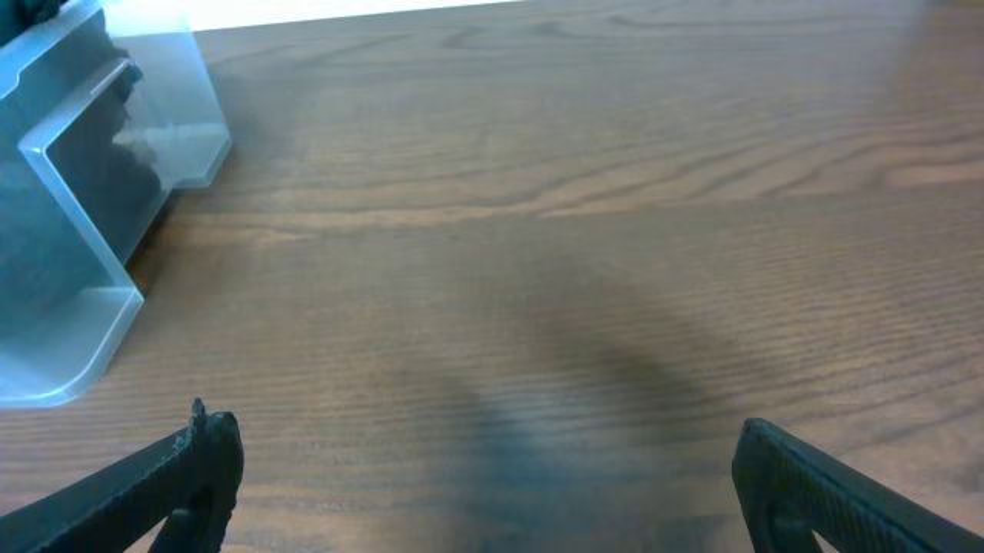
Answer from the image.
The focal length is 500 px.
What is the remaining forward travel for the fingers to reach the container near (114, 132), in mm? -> 223 millimeters
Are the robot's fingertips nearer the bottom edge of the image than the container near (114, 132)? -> Yes
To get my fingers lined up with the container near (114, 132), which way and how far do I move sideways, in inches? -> Left: 8.6 inches
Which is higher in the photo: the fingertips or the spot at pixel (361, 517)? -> The fingertips
